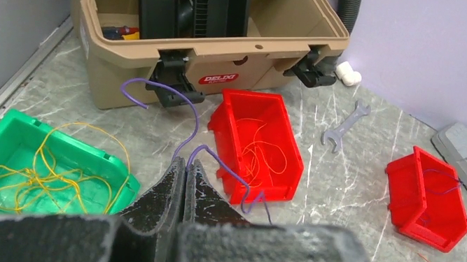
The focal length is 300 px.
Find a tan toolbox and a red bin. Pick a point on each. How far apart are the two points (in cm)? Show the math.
Tan toolbox: pixel (295, 22), depth ~ 61.6 cm
Red bin: pixel (433, 190), depth ~ 67.1 cm
Difference in the image plane ~ 48.4 cm
Depth difference = 67.1 - 61.6 = 5.5 cm
Total distance = sqrt(difference in the image plane**2 + depth difference**2) = sqrt(48.4**2 + 5.5**2) = 48.7 cm
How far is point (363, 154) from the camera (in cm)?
67.9
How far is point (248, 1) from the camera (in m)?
0.528
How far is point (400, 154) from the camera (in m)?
0.730
